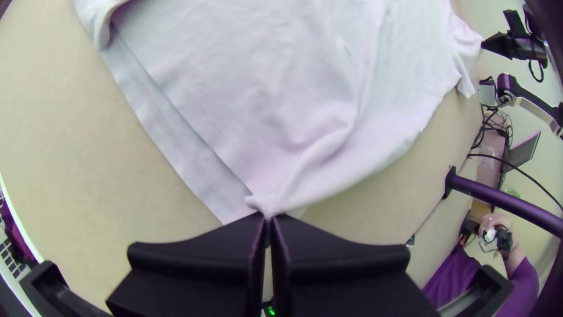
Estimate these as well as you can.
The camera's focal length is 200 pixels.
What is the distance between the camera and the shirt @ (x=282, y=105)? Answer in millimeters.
Roughly 155 millimeters
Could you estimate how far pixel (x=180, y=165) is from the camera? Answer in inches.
Roughly 5.7 inches
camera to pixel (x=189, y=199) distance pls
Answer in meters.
Roughly 0.152 meters
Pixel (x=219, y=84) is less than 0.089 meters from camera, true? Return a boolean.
False
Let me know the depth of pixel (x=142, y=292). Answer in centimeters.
Roughly 3.2 centimeters
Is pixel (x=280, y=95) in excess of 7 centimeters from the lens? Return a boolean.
True
